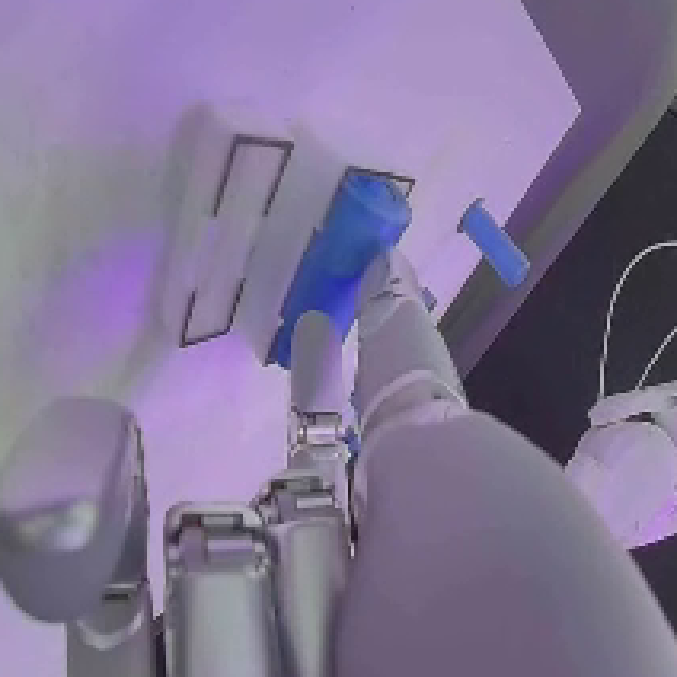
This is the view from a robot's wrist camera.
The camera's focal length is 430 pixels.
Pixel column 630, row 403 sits 12.0 inches from the camera.
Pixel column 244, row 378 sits 7.2 inches from the camera.
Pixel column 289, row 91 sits 4.3 inches from the camera.
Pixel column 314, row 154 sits 4.4 inches from the camera.
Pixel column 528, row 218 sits 14.5 inches from the camera.
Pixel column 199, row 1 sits 3.1 inches from the camera.
